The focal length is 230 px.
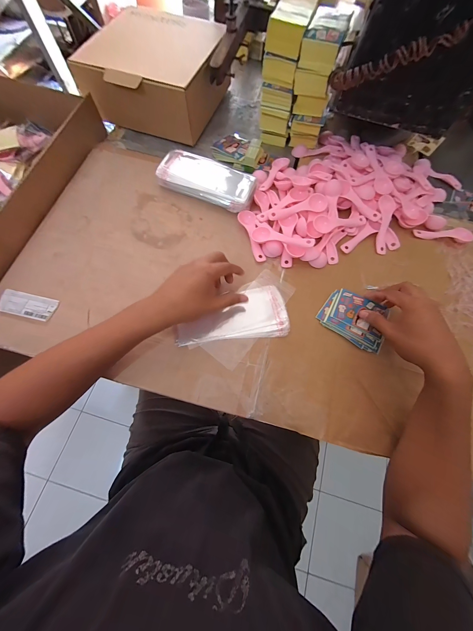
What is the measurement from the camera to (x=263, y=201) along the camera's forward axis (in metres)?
0.466

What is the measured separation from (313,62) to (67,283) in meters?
0.573

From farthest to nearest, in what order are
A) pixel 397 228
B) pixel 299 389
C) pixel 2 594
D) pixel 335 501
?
pixel 335 501, pixel 397 228, pixel 299 389, pixel 2 594

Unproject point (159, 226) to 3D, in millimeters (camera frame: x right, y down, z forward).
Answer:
(-148, -173, 447)

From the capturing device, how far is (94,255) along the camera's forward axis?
16.40 inches

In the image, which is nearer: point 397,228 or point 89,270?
point 89,270

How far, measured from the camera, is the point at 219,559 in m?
0.263

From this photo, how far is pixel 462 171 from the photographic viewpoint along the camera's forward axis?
1.792 feet

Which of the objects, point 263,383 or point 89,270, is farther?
point 89,270

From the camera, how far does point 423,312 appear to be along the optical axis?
0.313 metres

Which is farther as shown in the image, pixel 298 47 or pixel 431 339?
pixel 298 47

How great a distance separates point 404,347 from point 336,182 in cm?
33.7

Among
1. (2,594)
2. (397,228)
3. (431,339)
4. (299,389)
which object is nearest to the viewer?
(2,594)

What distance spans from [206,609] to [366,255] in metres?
0.530

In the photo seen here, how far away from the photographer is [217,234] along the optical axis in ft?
1.479

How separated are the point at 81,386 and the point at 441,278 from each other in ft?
2.067

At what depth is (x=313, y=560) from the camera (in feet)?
3.324

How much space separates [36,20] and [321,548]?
10.526 feet

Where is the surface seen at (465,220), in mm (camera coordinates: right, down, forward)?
(491, -204, 496)

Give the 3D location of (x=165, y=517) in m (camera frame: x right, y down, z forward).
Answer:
(-0.090, 0.256, 0.293)

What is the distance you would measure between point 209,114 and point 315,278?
1.565 feet

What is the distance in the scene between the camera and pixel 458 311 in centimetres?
41.1

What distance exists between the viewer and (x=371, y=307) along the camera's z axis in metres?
0.401
